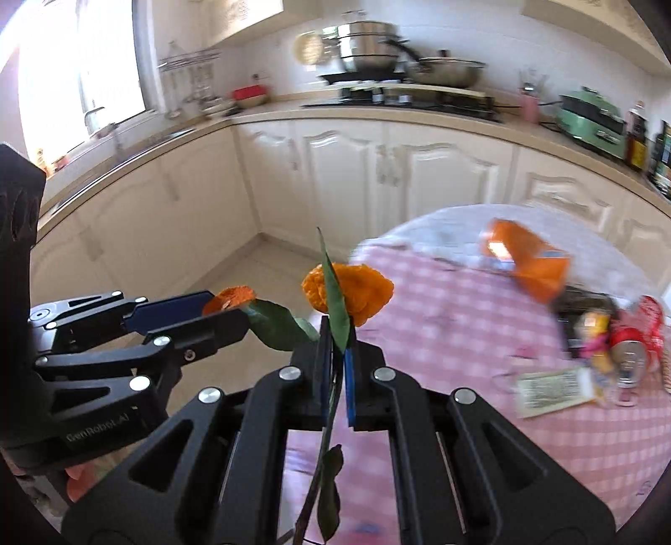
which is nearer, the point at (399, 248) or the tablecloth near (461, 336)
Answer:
The tablecloth near (461, 336).
